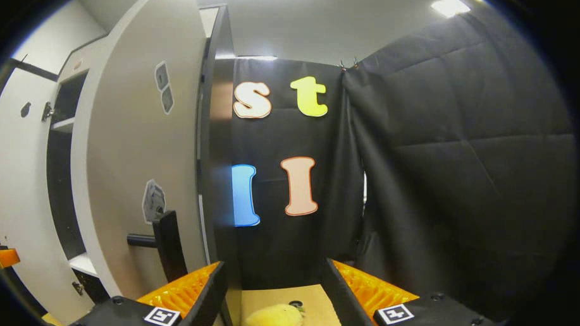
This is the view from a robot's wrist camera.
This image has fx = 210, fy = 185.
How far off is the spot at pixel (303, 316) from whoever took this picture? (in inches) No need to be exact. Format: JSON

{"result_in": 21}

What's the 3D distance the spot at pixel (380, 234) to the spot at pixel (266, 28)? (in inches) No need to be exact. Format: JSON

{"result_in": 55}

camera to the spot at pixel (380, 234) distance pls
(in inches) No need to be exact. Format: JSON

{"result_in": 32}

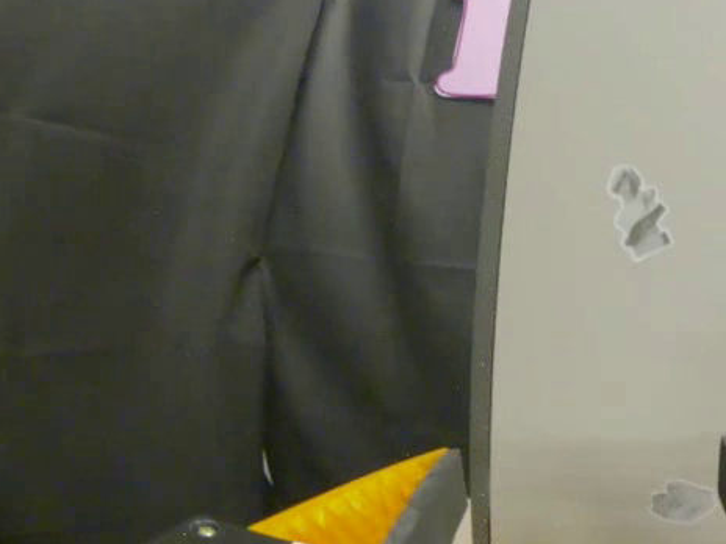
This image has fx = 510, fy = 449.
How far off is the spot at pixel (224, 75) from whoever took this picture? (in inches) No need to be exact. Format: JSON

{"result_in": 40}

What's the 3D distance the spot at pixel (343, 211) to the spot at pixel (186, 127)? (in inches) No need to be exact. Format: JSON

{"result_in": 16}

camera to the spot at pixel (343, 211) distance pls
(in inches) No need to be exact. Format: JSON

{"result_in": 43}

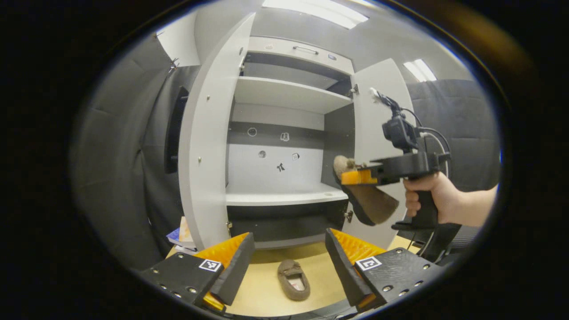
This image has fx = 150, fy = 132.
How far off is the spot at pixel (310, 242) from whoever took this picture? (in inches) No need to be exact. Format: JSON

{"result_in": 19}

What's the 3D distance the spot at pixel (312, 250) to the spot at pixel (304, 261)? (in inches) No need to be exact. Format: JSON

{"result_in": 3}

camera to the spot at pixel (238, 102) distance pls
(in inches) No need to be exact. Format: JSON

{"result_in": 24}

